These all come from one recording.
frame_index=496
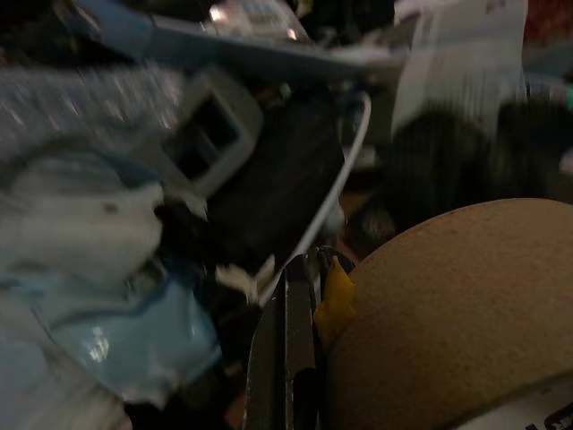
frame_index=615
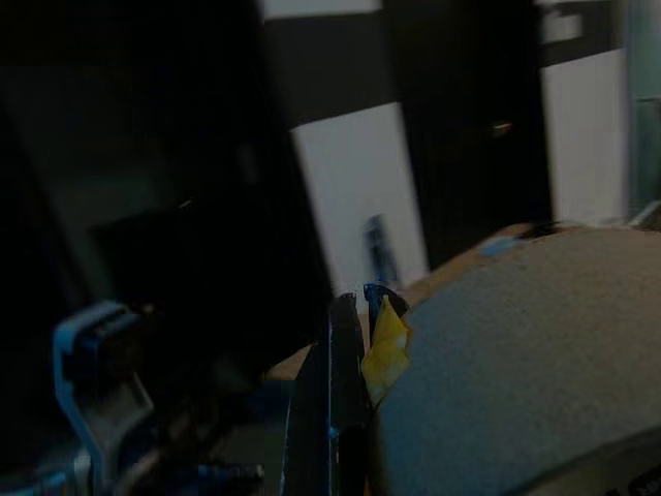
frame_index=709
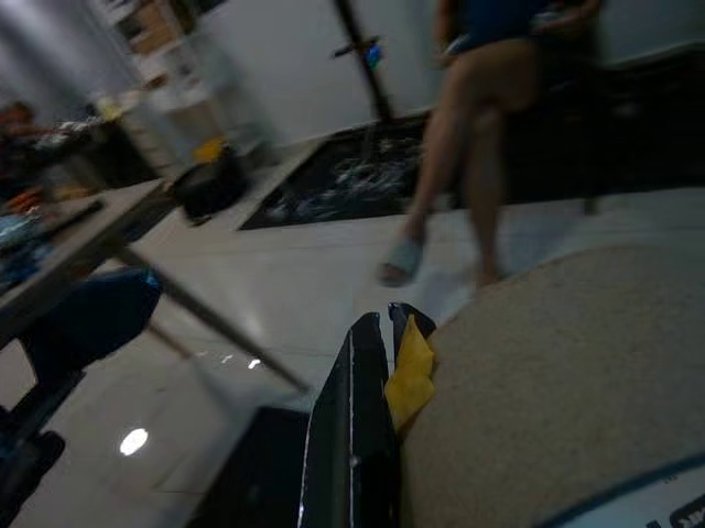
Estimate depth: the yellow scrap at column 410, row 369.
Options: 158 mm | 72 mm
72 mm
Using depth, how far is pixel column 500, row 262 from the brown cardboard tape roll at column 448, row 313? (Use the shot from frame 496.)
13 mm
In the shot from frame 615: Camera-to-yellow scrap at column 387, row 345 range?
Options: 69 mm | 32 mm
69 mm
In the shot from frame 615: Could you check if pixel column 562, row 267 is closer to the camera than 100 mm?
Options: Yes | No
Yes
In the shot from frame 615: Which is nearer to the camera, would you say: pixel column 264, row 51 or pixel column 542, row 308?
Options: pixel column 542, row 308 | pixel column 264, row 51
pixel column 542, row 308
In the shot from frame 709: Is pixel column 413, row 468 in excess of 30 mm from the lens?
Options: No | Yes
Yes
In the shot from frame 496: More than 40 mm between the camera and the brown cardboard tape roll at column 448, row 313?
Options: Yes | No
Yes
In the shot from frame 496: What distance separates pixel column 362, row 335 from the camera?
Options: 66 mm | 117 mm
66 mm
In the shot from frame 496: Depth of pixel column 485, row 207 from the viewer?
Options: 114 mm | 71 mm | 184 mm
71 mm
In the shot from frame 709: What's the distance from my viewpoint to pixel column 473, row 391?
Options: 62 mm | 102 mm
62 mm
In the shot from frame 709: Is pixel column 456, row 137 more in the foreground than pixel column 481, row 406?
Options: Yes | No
No
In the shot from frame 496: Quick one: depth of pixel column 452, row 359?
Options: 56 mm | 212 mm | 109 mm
56 mm
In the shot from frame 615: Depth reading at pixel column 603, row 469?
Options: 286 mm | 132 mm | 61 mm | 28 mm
61 mm
